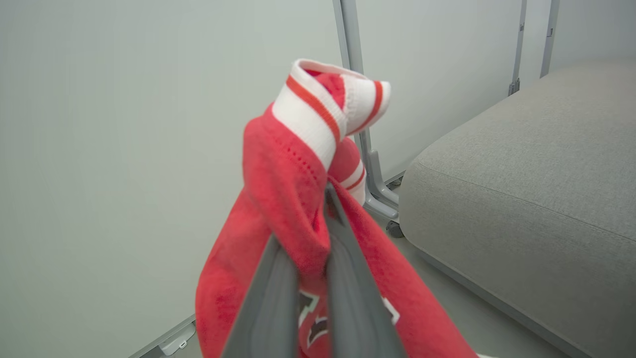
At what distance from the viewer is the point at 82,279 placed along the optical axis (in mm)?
475

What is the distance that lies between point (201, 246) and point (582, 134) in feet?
2.787

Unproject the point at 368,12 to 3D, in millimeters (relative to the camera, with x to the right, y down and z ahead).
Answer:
(147, -454, 682)

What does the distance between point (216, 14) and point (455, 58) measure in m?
0.916

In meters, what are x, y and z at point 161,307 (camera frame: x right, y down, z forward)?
(-0.388, 0.338, 0.587)

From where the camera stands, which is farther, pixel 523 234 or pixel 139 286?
pixel 139 286

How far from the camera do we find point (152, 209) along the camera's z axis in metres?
0.518

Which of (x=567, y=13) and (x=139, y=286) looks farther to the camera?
(x=567, y=13)

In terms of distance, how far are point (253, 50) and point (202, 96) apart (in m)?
0.155

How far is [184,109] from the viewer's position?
1.641 ft

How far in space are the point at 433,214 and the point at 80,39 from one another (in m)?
0.731

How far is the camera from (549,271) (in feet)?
1.169

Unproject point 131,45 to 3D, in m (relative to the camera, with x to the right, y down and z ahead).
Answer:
(-0.336, -0.227, 0.424)

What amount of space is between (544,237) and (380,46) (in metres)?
0.639

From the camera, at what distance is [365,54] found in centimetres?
72.2

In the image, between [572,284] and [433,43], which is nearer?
[572,284]

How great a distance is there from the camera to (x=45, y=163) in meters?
0.399

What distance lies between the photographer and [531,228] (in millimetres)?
367

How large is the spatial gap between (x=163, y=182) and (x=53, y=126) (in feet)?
0.654

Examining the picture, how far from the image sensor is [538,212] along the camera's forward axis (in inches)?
14.30

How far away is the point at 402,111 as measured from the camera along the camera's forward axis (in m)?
0.888

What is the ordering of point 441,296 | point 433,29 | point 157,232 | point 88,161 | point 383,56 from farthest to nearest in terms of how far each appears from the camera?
1. point 433,29
2. point 383,56
3. point 441,296
4. point 157,232
5. point 88,161

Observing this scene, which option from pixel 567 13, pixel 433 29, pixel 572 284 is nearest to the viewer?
pixel 572 284
